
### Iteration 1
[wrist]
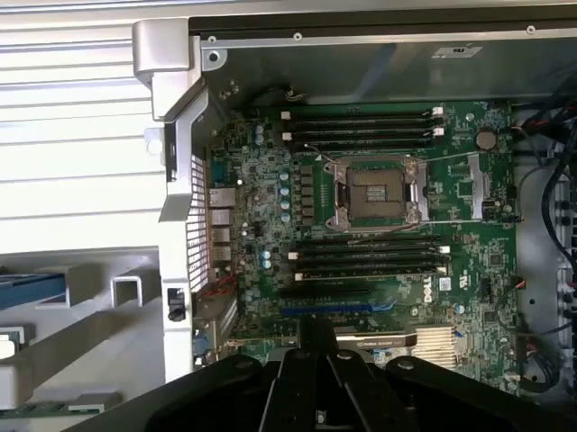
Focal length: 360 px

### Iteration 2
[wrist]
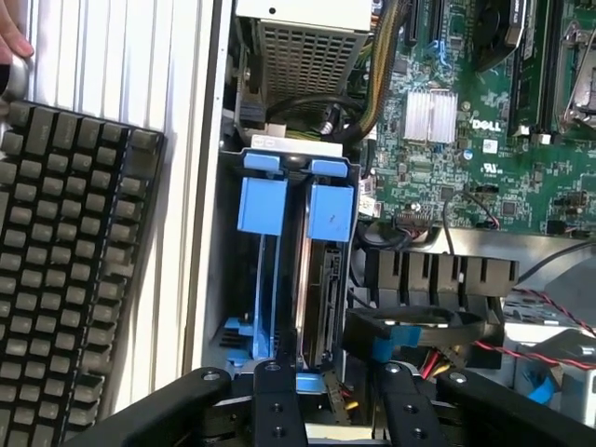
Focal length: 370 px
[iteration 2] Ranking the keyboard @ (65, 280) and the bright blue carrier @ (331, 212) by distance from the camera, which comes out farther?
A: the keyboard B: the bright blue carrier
A
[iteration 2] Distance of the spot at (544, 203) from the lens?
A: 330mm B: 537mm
A

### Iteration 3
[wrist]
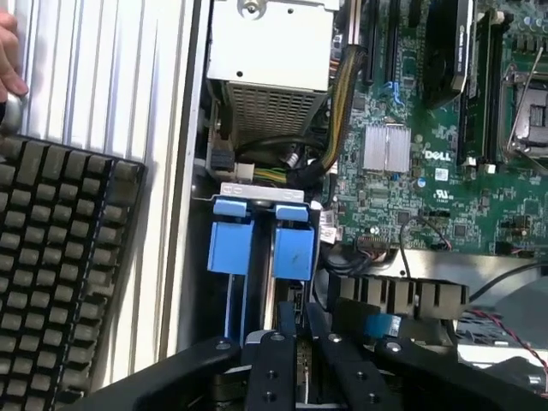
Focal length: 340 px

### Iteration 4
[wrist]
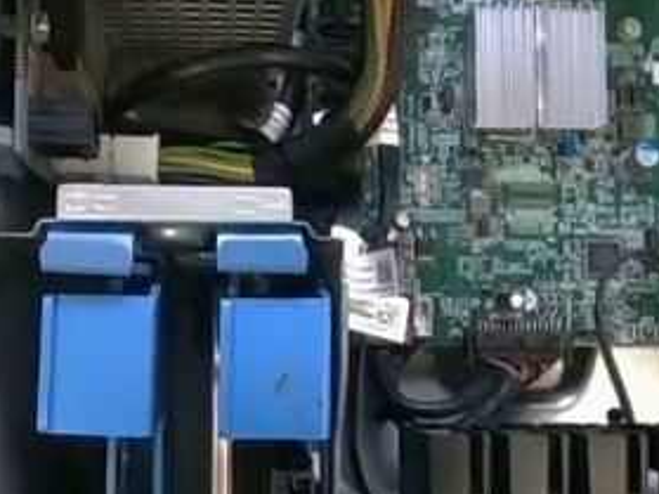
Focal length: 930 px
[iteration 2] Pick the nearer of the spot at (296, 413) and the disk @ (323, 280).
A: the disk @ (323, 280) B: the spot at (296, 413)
B
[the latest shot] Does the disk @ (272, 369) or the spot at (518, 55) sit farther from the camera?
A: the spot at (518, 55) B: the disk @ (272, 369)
A
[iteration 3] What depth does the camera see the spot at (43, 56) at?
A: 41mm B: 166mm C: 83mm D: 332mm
D
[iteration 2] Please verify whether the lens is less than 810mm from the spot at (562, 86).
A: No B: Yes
B
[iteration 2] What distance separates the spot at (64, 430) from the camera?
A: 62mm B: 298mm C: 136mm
B
